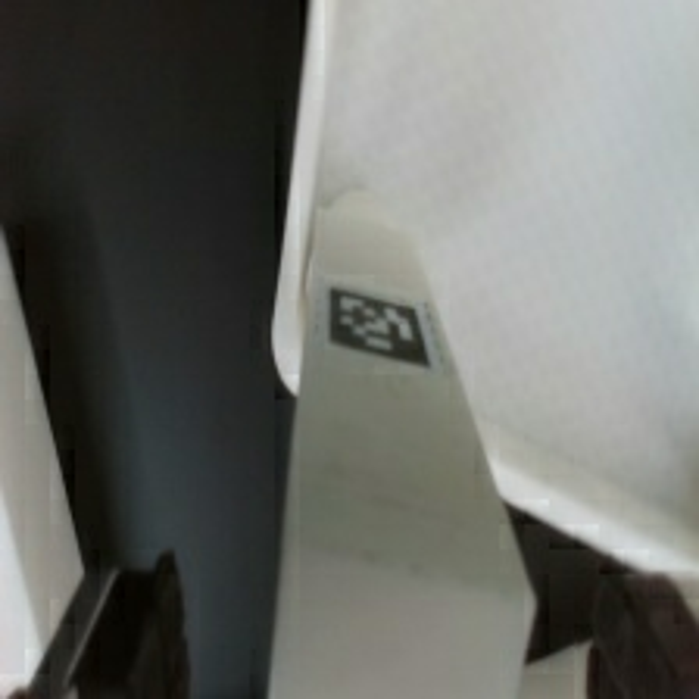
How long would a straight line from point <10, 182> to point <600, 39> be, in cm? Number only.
21.8
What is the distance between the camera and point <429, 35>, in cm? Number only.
17.4
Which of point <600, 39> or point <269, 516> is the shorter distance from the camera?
point <600, 39>
